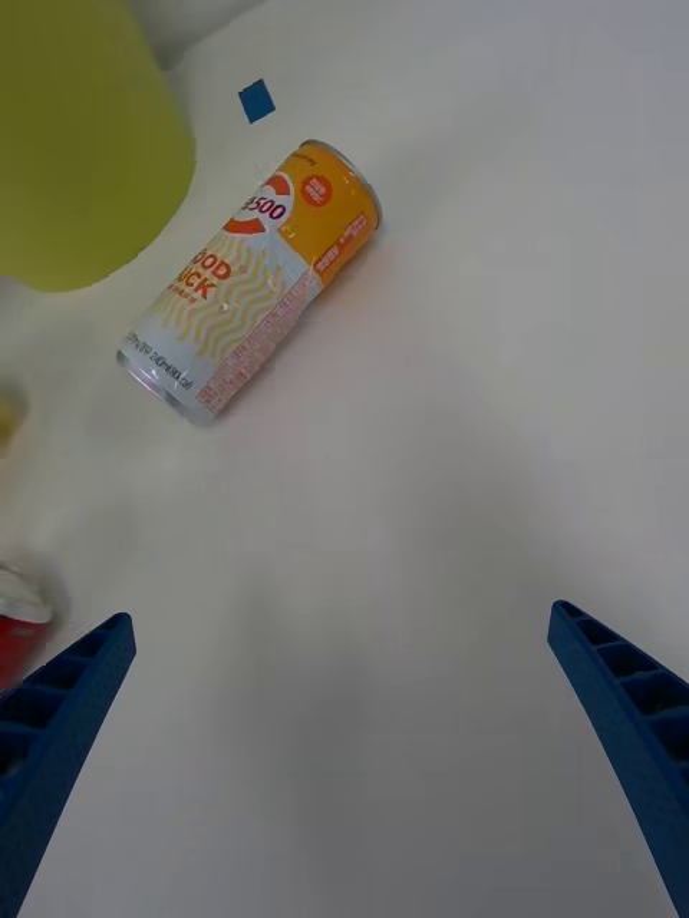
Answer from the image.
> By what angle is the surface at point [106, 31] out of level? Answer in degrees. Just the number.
84
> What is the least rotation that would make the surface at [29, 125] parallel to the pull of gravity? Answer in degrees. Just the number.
9
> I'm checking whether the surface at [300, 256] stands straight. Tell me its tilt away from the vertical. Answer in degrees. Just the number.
32
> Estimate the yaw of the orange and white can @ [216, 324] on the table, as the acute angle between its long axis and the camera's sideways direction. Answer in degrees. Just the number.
46
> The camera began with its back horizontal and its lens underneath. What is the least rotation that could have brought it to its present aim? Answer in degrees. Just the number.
29
